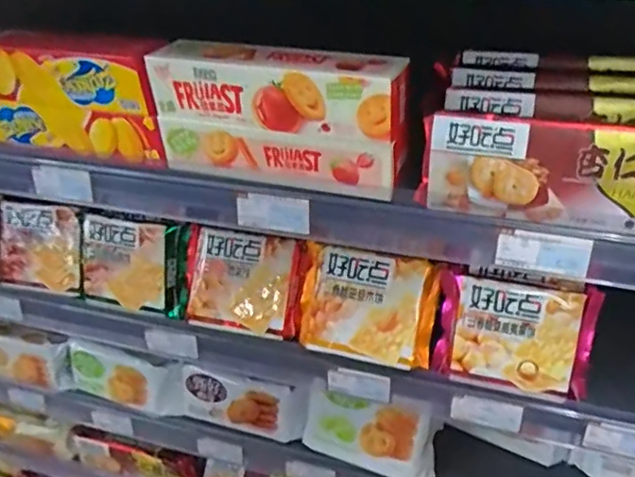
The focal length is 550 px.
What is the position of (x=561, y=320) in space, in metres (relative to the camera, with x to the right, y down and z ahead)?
(0.240, 0.081, 0.530)

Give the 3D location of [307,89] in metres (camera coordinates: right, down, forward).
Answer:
(-0.008, -0.122, 0.452)

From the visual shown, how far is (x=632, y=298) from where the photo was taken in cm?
64.7

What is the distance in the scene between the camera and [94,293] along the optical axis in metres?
0.714

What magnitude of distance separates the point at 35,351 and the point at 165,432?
0.754 ft

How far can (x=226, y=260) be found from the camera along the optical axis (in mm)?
659

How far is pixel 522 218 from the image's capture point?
448 millimetres

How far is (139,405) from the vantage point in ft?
2.768

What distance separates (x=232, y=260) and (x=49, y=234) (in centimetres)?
26.3

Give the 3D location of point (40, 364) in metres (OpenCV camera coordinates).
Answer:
(-0.419, 0.191, 0.876)

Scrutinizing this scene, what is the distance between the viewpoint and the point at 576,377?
1.806 feet

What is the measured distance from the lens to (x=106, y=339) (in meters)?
0.771

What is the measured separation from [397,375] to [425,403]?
110mm

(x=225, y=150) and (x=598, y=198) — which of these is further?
(x=225, y=150)

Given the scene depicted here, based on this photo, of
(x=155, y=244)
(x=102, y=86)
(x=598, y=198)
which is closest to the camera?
(x=598, y=198)

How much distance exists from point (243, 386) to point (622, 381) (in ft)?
1.609

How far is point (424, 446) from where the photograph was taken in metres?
0.714

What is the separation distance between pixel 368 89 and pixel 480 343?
0.290m

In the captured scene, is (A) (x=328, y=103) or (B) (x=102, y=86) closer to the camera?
(A) (x=328, y=103)

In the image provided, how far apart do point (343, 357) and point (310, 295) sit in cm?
7.9

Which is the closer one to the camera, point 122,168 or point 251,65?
point 251,65

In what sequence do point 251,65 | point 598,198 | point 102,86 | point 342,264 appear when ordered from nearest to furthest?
point 598,198 → point 251,65 → point 102,86 → point 342,264

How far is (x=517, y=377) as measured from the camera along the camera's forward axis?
0.557m
